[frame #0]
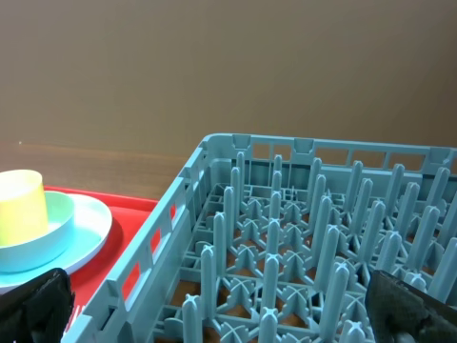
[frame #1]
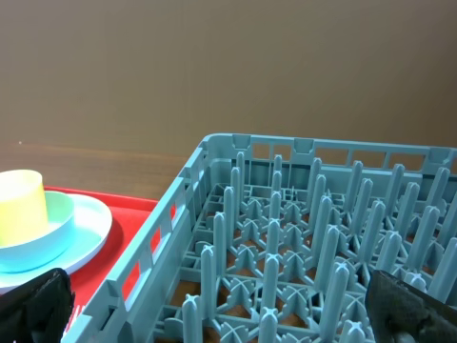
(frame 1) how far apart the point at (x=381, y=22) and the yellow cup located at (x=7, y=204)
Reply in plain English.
The vector from the point at (x=381, y=22) to the yellow cup located at (x=7, y=204) has a length of 0.580 metres.
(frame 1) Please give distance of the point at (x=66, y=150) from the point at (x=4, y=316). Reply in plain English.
The Euclidean distance from the point at (x=66, y=150) to the point at (x=4, y=316) measures 0.703 metres.
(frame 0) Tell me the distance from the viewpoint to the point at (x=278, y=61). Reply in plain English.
The point at (x=278, y=61) sits 0.551 metres from the camera.
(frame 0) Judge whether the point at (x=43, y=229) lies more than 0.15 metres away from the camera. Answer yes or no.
yes
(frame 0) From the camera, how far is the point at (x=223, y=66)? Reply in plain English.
The range from the camera to the point at (x=223, y=66) is 0.570 metres.
